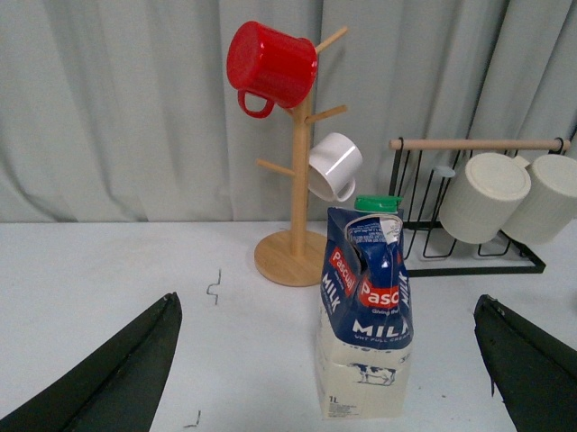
To bring the tool in line with the cup seen at x=271, y=65, nudge it left.
The forward offset of the cup seen at x=271, y=65 from the gripper's fingertips along the gripper's axis is 29 cm.
